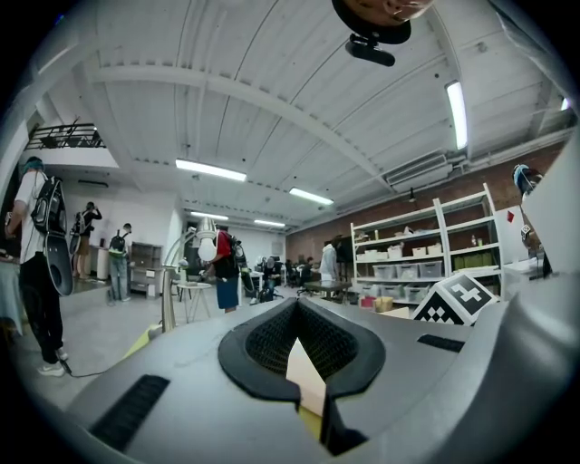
Tell me the distance from the camera to pixel (360, 179). (in feet) Roughly is fine. Return JSON.
=> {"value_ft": 10}
For this image, determine the depth of pixel (390, 185). (in feet) Roughly is fine. Return JSON.
=> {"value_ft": 9}
Which is at less depth: pixel (294, 246) or pixel (369, 147)? Return JSON.
=> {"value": "pixel (369, 147)"}
Taking depth into account, what's the distance between pixel (284, 282) and pixel (231, 193) in feet? Roughly is fine. Return JSON.
=> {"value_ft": 14}
Depth of pixel (284, 282) from the viewer in feet? Roughly is fine. Return JSON.
=> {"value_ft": 19}
Give the depth of pixel (231, 193) relative to the camera. (in feet) Roughly is fine. Return JSON.
=> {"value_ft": 12}
